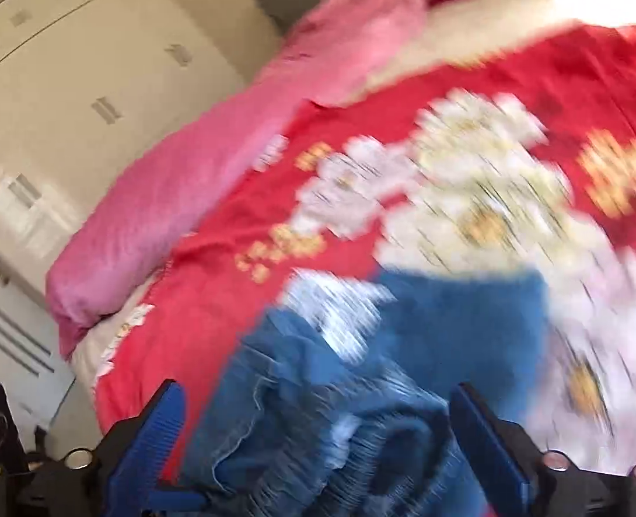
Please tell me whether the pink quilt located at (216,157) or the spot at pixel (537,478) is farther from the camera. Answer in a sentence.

The pink quilt located at (216,157) is the farther one.

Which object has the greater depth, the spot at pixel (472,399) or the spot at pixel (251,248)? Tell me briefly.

Looks like the spot at pixel (251,248).

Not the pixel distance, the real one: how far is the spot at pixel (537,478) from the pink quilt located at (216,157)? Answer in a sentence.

The distance is about 717 mm.

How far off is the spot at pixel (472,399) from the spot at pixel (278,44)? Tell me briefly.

Close to 2876 mm.

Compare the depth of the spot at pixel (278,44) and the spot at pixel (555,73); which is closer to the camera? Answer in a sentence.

That would be the spot at pixel (555,73).

